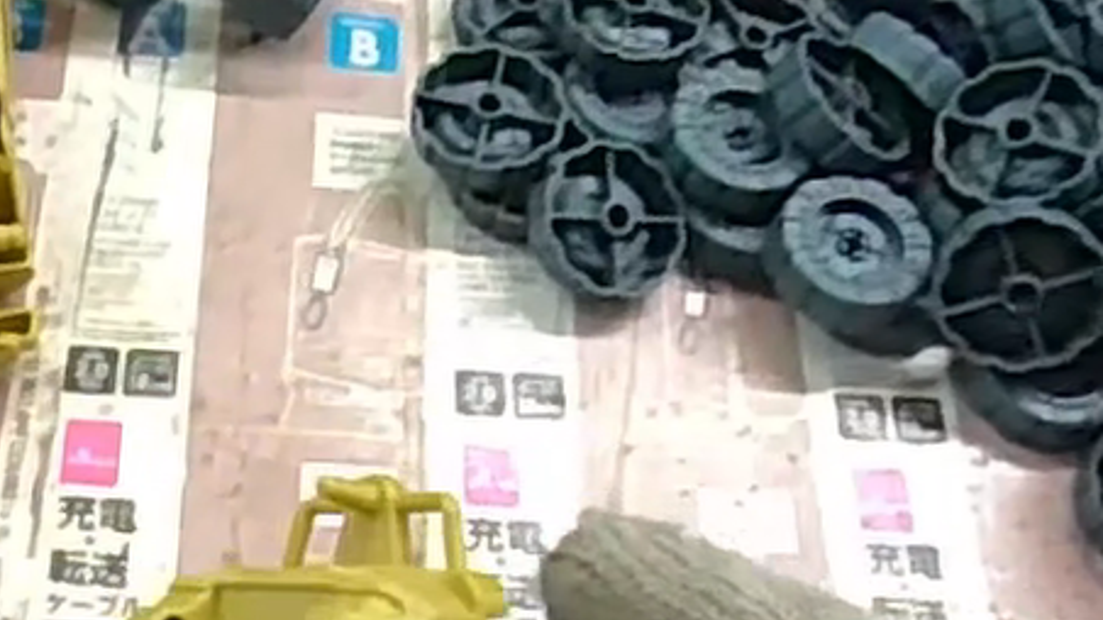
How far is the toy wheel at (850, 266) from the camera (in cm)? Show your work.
Opposite edges: (853, 176), (853, 348)
Actual size ≈ 4.3 cm
Size in pixels = 348 - 176 = 172 px
Focal length ≈ 1660 px
Distance = focal length × actual size / size in pixels = 1660 × 4.3 / 172 = 41.5 cm
